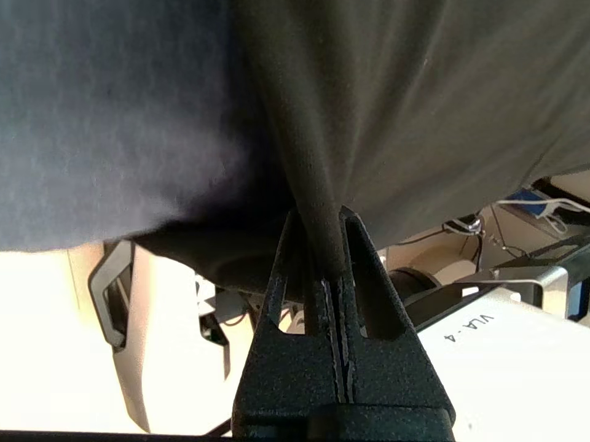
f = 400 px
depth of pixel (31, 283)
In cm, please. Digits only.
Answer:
70.6
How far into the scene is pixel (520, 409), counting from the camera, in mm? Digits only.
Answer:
287
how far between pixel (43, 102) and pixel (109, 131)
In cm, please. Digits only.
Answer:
1.6
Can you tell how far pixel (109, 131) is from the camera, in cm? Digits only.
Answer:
9.7
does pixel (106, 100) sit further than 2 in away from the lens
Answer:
yes
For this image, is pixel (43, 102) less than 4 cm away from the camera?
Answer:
no
